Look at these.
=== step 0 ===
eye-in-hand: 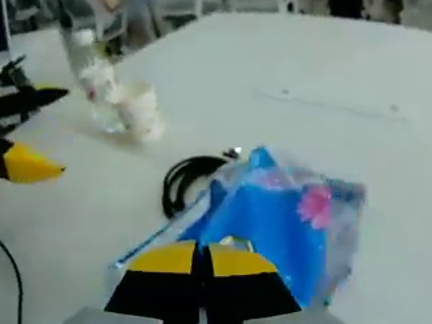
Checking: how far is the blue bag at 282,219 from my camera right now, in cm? 16.1
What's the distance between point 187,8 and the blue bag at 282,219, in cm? 247.6
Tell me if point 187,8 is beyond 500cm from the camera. Nope.
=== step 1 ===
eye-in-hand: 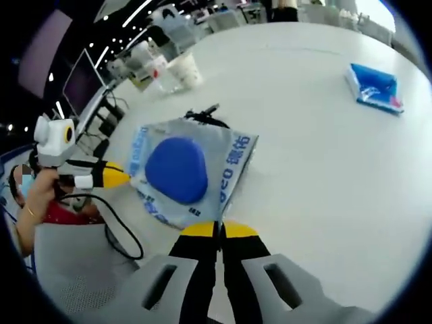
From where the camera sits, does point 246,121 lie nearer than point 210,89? Yep.
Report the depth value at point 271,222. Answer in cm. 12.2
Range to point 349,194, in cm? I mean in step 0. 26.4
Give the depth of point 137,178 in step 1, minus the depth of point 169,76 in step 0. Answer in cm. -40.6
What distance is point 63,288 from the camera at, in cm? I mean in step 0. 24.6
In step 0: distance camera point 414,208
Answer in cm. 25.7
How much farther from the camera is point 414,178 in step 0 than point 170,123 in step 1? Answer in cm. 9.4
